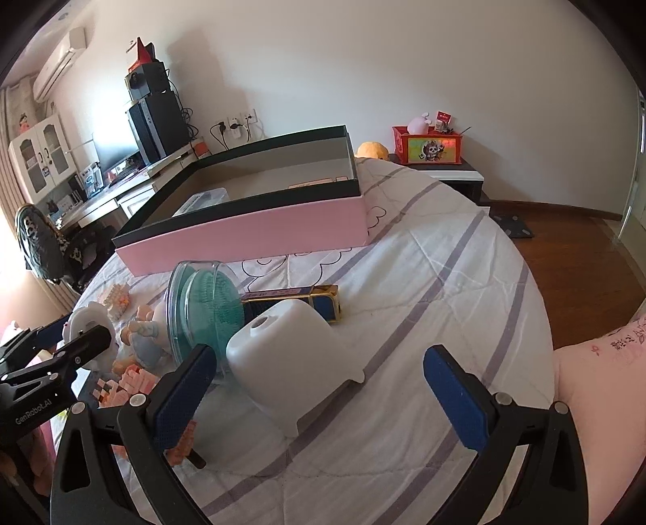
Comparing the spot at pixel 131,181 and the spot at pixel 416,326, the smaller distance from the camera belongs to the spot at pixel 416,326.
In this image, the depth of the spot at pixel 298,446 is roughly 103 mm.
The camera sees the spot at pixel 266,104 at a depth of 1099 mm.
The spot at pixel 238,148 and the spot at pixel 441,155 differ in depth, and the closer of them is the spot at pixel 238,148.
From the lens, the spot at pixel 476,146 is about 1112 mm away.
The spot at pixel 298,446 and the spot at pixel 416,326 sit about 94 mm from each other.
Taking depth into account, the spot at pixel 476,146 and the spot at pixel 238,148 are 1427 mm apart.
